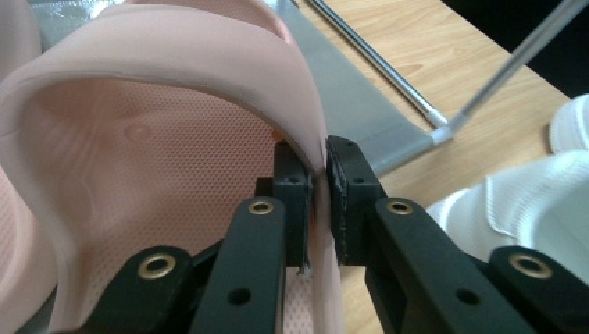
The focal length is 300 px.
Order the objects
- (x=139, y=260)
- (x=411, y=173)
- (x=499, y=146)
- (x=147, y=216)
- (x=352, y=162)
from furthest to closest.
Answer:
(x=499, y=146) → (x=411, y=173) → (x=147, y=216) → (x=352, y=162) → (x=139, y=260)

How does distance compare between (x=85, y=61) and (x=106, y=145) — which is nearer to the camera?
(x=85, y=61)

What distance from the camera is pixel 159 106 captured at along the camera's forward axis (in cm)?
15.1

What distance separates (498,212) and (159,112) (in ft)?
0.526

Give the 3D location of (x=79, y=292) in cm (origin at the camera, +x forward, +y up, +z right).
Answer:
(10.0, -4.3, -7.2)

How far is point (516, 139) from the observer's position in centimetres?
27.3

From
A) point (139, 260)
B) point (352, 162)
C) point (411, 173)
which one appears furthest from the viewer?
point (411, 173)

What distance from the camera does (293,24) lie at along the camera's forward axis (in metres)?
0.293

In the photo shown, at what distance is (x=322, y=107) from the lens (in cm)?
23.4

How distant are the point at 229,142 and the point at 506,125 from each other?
0.270 metres

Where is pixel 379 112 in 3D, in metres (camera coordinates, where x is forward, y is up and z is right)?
(0.247, 0.045, 0.071)

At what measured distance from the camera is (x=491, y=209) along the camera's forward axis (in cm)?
12.7

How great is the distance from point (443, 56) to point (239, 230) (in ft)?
1.134

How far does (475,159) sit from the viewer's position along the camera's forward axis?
0.245m

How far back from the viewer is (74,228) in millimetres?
106

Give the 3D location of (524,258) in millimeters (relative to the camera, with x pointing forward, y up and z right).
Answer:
(61, -19, 47)

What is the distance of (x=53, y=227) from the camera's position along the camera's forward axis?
0.336 ft

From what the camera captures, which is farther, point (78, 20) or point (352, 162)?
point (78, 20)

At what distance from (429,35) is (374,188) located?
1.125 feet

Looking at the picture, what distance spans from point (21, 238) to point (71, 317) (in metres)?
0.033

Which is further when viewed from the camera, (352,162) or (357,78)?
(357,78)

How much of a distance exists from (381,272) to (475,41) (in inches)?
15.73

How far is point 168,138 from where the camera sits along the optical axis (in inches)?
5.69
